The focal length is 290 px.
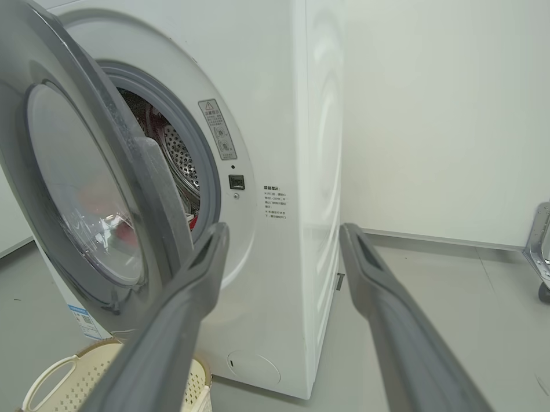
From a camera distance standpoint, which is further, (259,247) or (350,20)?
(350,20)

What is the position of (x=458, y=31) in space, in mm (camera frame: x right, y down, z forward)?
(451, -431, 713)

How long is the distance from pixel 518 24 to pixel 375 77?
1.112 ft

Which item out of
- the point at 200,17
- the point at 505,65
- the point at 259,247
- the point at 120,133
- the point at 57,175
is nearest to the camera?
the point at 120,133

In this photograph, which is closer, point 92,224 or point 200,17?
point 200,17

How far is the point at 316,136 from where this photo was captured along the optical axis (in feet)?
1.383

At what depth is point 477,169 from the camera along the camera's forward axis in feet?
2.627

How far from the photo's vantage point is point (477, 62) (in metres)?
0.721

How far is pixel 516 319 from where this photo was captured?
25.66 inches

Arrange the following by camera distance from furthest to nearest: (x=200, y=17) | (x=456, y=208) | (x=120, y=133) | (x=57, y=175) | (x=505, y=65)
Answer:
(x=456, y=208), (x=505, y=65), (x=57, y=175), (x=200, y=17), (x=120, y=133)

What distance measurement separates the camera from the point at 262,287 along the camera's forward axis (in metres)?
0.437

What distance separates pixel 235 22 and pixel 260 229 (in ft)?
0.803

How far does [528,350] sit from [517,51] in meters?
0.700

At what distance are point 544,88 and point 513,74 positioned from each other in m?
0.084

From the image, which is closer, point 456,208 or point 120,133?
point 120,133

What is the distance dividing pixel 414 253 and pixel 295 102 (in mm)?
815

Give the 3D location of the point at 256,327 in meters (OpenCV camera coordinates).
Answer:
(-0.033, 0.213, 0.477)

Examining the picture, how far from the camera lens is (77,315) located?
2.154ft

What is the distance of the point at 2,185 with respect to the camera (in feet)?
3.220

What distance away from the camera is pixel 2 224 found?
3.257 ft

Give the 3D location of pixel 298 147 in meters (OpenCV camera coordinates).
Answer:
(0.028, -0.071, 0.349)

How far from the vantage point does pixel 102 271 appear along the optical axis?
491 millimetres

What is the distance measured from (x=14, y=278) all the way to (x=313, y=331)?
3.859 feet
